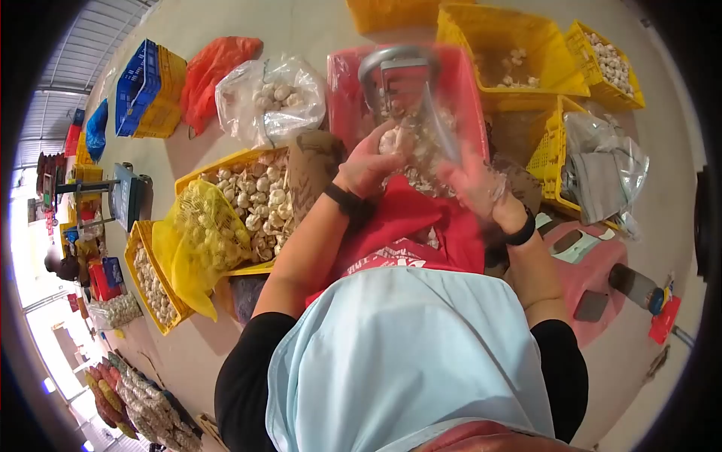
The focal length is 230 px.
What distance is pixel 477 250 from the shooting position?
0.449 metres

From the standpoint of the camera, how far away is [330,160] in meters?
0.402

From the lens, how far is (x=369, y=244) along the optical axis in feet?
1.357

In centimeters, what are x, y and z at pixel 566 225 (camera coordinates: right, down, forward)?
(69.3, 0.5, 55.8)

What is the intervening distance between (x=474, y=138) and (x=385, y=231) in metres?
0.377

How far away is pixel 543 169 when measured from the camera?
1.966 ft

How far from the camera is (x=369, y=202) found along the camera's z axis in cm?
45.8

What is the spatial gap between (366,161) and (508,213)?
220 millimetres

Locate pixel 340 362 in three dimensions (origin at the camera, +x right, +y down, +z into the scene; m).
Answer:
(-0.016, 0.100, 0.146)

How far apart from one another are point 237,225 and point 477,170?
636mm

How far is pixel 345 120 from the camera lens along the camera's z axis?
1.922ft

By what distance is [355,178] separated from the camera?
1.142ft

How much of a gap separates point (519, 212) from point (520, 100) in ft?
1.969

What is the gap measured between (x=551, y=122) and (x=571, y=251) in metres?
0.421

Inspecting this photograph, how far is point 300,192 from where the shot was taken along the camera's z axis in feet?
1.325

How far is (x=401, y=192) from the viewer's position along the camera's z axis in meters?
0.484

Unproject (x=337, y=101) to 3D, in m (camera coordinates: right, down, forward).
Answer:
(-0.067, -0.322, 0.545)
